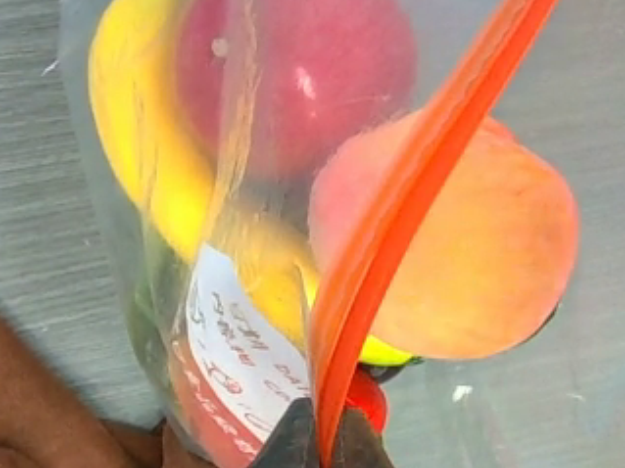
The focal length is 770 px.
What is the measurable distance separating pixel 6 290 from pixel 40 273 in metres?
0.02

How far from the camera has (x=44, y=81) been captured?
1.099 ft

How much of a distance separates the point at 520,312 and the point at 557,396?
0.683 feet

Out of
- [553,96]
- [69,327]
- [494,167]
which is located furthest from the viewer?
[553,96]

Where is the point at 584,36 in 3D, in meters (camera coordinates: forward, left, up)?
(0.381, -0.132, 0.095)

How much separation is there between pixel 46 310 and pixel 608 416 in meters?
0.29

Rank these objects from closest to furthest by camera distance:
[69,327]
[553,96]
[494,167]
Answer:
1. [494,167]
2. [69,327]
3. [553,96]

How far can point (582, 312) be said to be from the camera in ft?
1.28

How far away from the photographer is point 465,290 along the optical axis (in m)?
0.20

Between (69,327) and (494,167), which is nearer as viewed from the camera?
(494,167)

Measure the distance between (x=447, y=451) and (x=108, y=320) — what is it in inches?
7.06

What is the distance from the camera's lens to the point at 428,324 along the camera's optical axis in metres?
0.21

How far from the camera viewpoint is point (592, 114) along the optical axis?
1.264 feet

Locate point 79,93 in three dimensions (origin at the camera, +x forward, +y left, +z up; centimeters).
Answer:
(33.8, 9.9, 5.9)

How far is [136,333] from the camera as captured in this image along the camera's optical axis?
0.35 meters

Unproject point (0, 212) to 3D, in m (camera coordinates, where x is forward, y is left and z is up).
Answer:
(0.334, 0.133, 0.009)

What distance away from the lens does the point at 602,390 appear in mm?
396

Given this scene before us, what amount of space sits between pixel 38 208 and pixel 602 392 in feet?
0.96

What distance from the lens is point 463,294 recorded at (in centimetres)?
20.3

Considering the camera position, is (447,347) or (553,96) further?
(553,96)

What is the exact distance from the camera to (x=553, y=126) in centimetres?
38.1

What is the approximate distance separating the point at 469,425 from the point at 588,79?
18.1 centimetres
